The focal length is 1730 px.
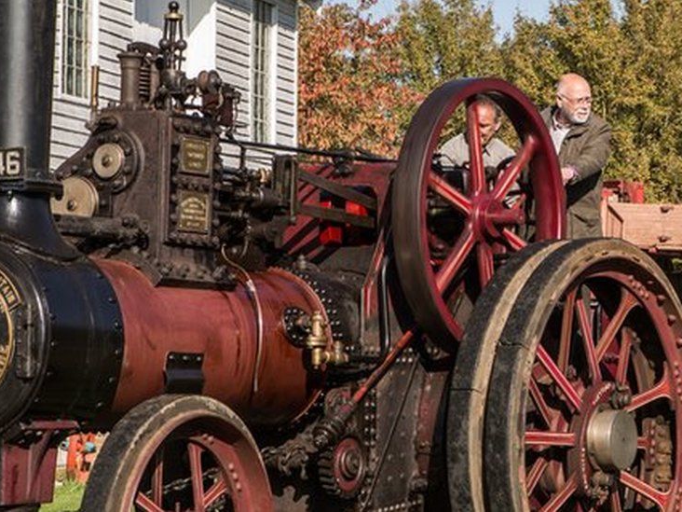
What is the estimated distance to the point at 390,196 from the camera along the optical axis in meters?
6.68

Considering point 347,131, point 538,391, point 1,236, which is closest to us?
point 1,236

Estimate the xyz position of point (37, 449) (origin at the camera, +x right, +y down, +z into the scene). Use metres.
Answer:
(-0.96, 0.61, 5.47)

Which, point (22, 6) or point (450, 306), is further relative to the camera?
point (450, 306)

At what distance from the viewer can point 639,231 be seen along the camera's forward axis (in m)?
8.72

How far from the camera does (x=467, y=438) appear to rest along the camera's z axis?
6.12m

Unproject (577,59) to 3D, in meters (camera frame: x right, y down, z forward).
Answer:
(4.68, -3.90, 34.33)

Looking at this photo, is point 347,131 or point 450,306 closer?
point 450,306

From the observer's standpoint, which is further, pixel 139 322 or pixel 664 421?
pixel 664 421

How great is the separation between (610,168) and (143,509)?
28462mm

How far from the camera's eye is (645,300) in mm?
7101

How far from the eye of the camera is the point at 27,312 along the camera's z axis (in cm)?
538

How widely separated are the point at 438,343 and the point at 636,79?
28194 millimetres

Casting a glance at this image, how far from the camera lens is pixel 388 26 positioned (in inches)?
1474

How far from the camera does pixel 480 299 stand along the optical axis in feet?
21.1

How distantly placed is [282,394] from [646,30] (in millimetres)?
29873

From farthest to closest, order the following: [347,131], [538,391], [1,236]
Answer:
1. [347,131]
2. [538,391]
3. [1,236]

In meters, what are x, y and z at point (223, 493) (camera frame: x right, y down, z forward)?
(-0.40, 0.81, 5.88)

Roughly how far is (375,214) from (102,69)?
11719mm

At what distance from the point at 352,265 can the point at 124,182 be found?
4.28 feet

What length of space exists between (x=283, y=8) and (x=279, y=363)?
55.5ft

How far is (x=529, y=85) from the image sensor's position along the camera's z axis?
114 feet

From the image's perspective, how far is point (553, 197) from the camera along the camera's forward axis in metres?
7.20
